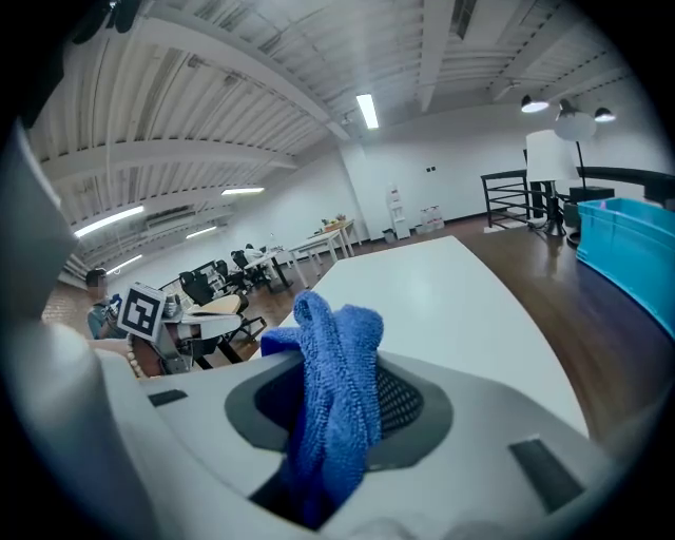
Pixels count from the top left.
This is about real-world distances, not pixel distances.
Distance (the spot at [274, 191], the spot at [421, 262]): 5041 millimetres
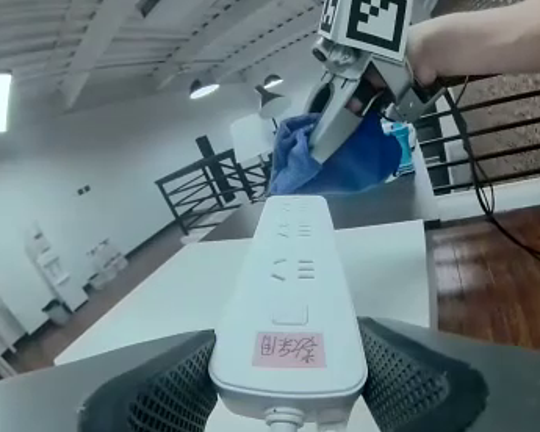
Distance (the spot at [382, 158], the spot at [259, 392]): 253 millimetres
